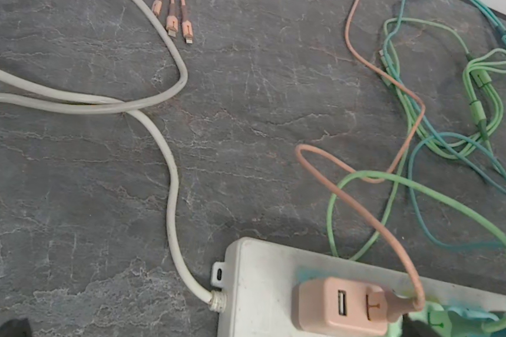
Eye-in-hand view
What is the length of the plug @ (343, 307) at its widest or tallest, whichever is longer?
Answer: 52 mm
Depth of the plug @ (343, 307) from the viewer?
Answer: 229 mm
